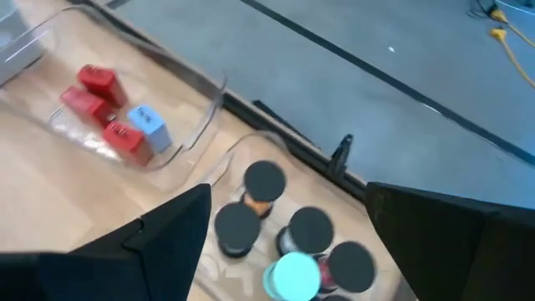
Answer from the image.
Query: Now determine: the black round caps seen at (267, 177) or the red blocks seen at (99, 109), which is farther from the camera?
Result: the red blocks
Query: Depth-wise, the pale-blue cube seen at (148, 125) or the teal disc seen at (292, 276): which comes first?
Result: the teal disc
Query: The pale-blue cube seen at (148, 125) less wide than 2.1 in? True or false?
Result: true
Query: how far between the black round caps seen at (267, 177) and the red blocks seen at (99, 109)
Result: 25.8 cm
